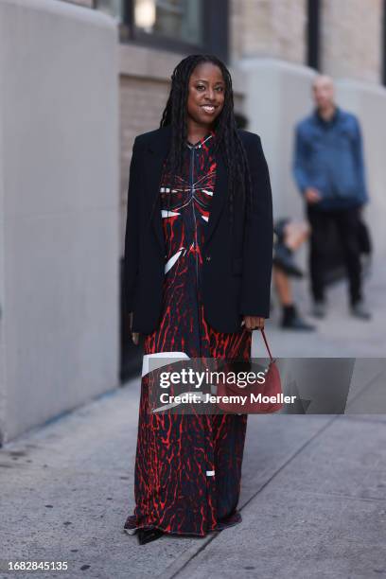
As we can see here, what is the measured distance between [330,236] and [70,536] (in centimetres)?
1113

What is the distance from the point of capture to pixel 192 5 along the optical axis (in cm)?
1314

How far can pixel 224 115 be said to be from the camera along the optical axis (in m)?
6.08

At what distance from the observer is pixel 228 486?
21.1ft

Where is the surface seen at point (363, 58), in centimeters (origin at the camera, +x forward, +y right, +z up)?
(1921, 208, 281)

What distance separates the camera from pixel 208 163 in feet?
20.0

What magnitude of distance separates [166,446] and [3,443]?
86.7 inches

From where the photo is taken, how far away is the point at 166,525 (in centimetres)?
620

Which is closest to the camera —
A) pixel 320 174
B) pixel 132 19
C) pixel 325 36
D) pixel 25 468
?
pixel 25 468

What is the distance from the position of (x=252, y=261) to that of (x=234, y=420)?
0.70 m

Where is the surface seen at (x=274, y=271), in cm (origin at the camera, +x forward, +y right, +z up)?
(1292, 67, 15)

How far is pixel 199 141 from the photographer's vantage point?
613 cm

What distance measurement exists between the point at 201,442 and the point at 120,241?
179 inches

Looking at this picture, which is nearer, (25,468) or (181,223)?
(181,223)

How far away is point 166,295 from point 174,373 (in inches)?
12.0

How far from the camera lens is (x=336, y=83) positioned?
698 inches

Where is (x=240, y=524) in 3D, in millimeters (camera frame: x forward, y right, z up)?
(6508, 197, -969)

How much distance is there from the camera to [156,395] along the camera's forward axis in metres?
6.15

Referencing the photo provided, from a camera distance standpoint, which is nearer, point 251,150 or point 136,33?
point 251,150

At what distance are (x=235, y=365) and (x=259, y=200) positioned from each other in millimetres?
673

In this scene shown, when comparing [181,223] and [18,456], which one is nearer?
[181,223]

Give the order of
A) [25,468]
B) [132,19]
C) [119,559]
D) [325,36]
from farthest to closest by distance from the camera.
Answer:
[325,36] → [132,19] → [25,468] → [119,559]

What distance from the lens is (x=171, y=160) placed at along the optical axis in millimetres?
6076
